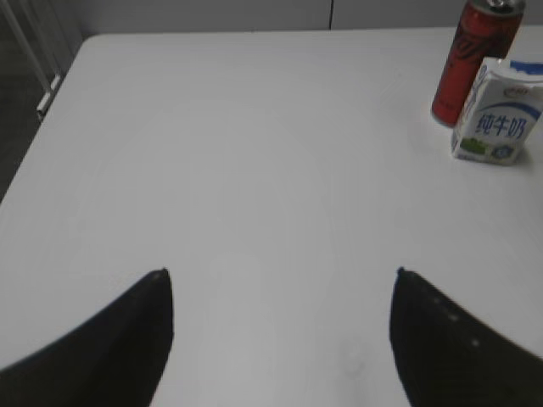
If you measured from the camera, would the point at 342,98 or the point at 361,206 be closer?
The closer one is the point at 361,206.
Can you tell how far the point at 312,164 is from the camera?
The camera is 18.7 in from the point at 312,164.
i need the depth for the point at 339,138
19.8 in or so.
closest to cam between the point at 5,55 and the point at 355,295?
Looks like the point at 355,295.
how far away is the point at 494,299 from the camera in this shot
14.1 in.
